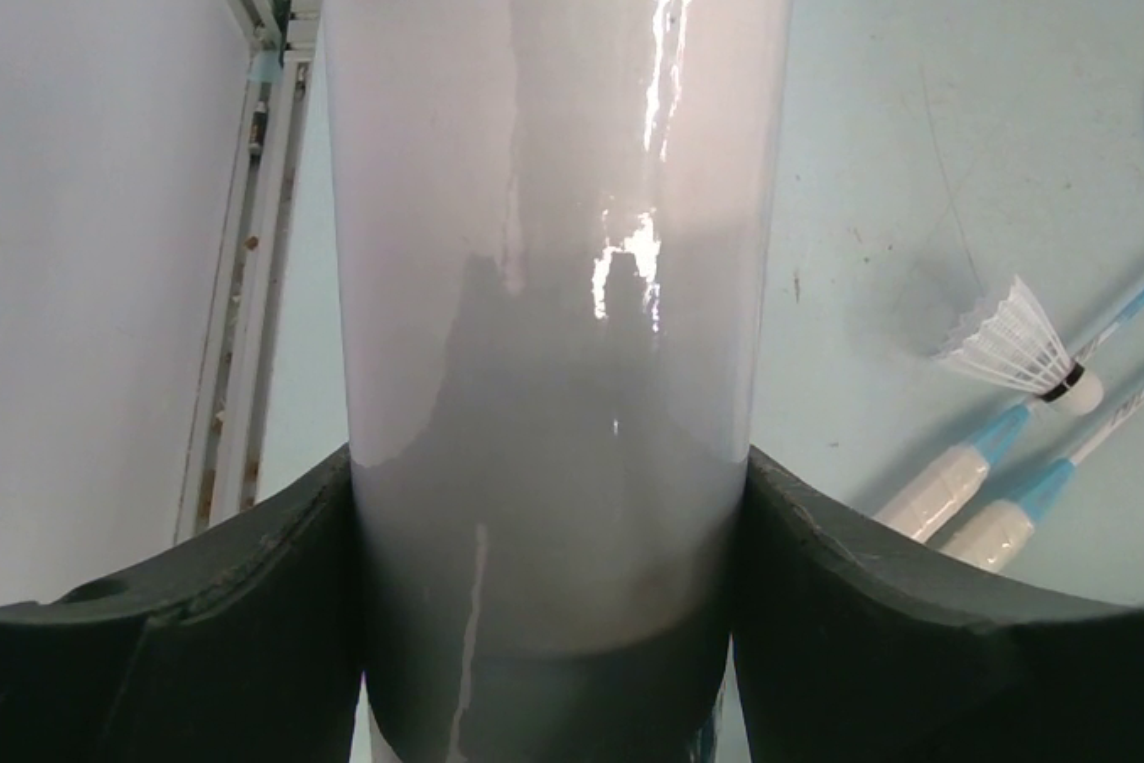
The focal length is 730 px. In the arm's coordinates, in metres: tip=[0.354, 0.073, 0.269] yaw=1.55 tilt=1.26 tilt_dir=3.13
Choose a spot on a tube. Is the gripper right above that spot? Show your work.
Tube: pixel (557, 80)
Spot straight below the gripper: (551, 446)
Gap right in the picture ≈ 0.004 m
Gap up in the picture ≈ 0.017 m
Picture right, in the arm's axes = (cos(yaw), sin(yaw)) = (cos(1.55), sin(1.55)) = (0.021, 1.000)
Picture up, in the arm's axes = (-sin(yaw), cos(yaw)) = (-1.000, 0.021)
Move = gap right * picture right + gap up * picture up = 0.004 * (0.021, 1.000) + 0.017 * (-1.000, 0.021) = (-0.017, 0.004) m
Target = tip + move = (0.354, 0.073) + (-0.017, 0.004) = (0.337, 0.077) m
Distance to move = sqrt((-0.017)^2 + 0.004^2) = 0.017 m
Lined up (within 0.02 m)? 0.017 < 0.02, so yes
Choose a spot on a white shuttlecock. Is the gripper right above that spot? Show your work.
White shuttlecock: pixel (1004, 350)
Spot straight below the gripper: (551, 446)
Gap right in the picture ≈ 0.234 m
Gap up in the picture ≈ 0.108 m
Picture right, in the arm's axes = (cos(yaw), sin(yaw)) = (cos(1.55), sin(1.55)) = (0.021, 1.000)
Picture up, in the arm's axes = (-sin(yaw), cos(yaw)) = (-1.000, 0.021)
Move = gap right * picture right + gap up * picture up = 0.234 * (0.021, 1.000) + 0.108 * (-1.000, 0.021) = (-0.103, 0.236) m
Target = tip + move = (0.354, 0.073) + (-0.103, 0.236) = (0.251, 0.309) m
Distance to move = sqrt((-0.103)^2 + 0.236^2) = 0.257 m
Lined up (within 0.02 m)? 0.257 >= 0.02, so no
